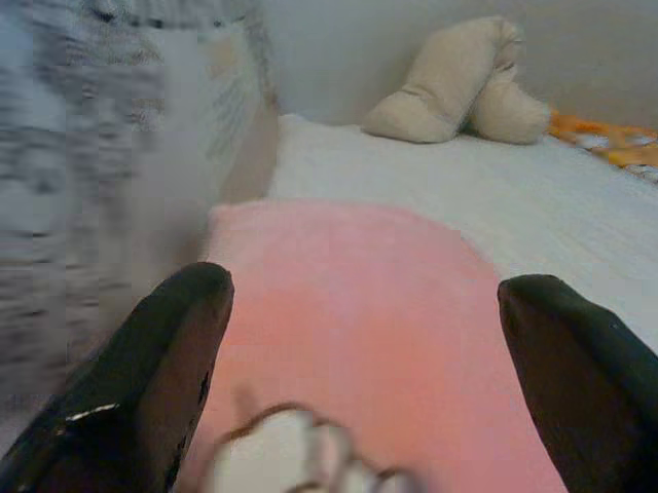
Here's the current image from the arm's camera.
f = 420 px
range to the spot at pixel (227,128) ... 544 millimetres.
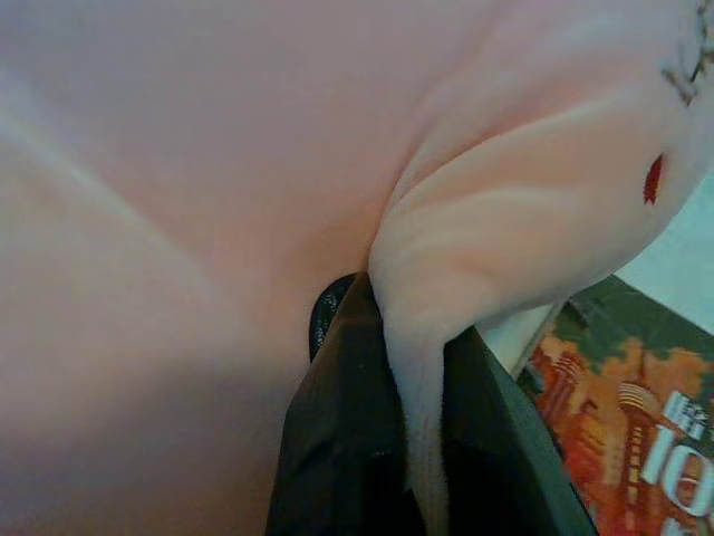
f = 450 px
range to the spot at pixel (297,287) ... 93 millimetres.
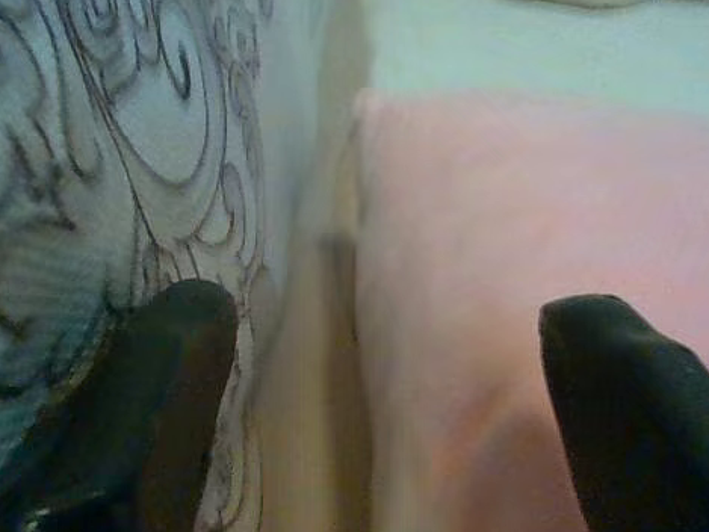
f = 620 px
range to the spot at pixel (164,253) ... 114 millimetres.
